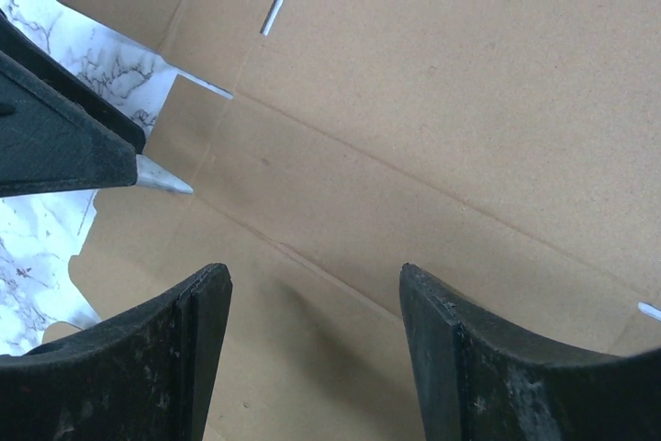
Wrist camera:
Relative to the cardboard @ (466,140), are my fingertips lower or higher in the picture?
lower

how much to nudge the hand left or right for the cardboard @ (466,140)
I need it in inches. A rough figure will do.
2 inches to the right

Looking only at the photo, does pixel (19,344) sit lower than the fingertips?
yes

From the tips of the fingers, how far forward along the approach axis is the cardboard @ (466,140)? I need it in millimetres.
roughly 36 millimetres

